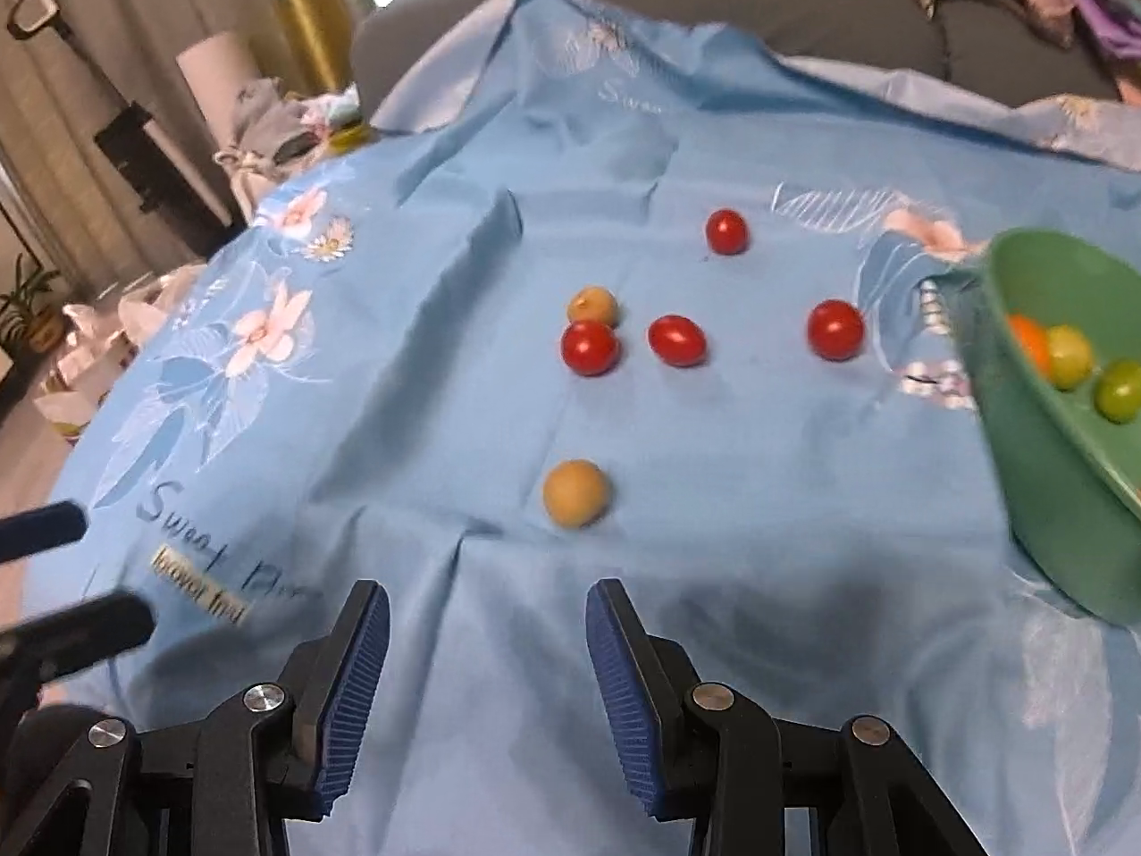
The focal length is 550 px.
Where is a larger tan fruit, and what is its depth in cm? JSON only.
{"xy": [575, 495], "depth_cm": 21.0}
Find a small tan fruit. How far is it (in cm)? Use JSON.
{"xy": [592, 306], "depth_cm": 28.0}
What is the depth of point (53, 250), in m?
1.66
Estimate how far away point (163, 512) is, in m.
0.28
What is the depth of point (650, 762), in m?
0.07
